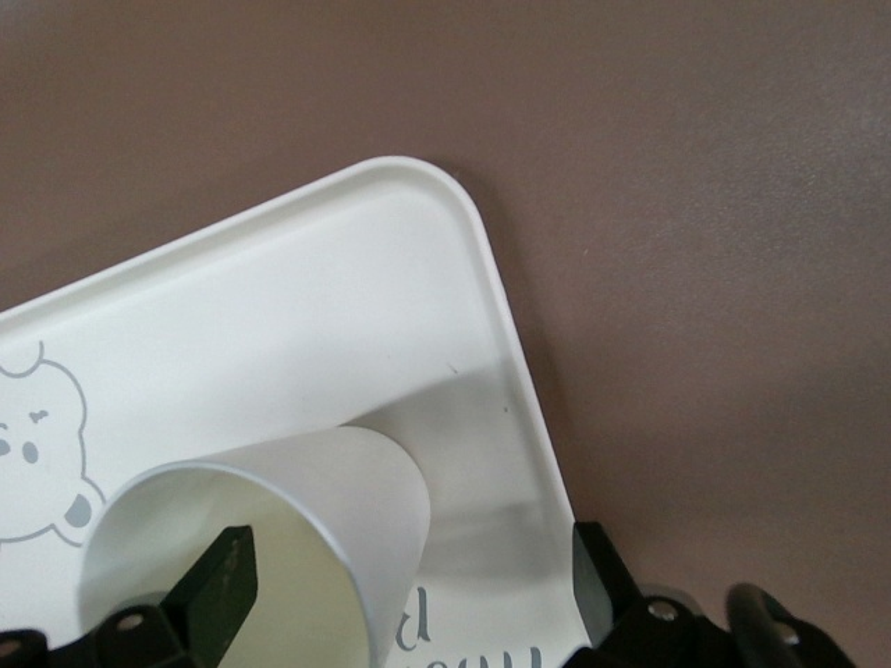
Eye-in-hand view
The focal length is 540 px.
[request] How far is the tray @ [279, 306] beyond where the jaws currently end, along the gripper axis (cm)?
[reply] 4.7
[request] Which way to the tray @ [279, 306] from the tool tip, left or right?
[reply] left
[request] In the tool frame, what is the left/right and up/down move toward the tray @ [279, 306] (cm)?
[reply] 5.3 left, 6.6 up
